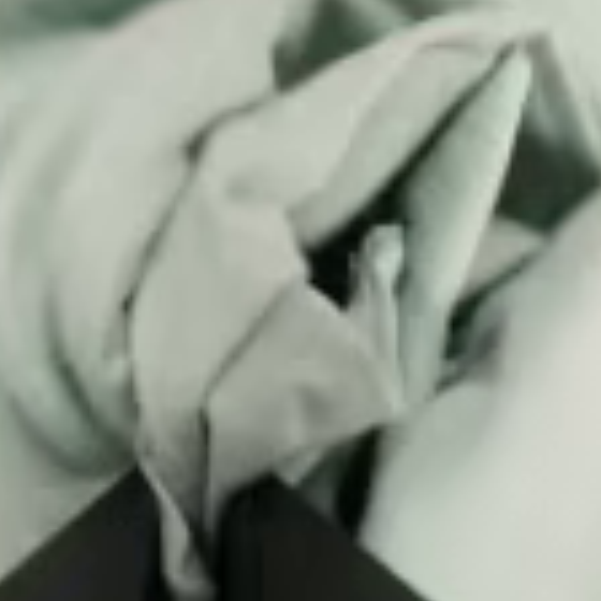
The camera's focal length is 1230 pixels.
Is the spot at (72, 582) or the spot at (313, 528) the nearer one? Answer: The spot at (72, 582).
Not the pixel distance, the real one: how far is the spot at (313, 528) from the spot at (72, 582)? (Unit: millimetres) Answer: 36mm.
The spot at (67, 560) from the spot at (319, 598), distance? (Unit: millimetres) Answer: 31mm.
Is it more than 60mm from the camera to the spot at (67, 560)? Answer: Yes.
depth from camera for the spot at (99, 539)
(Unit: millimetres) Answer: 157mm.
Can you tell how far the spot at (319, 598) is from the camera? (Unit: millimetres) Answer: 143mm.
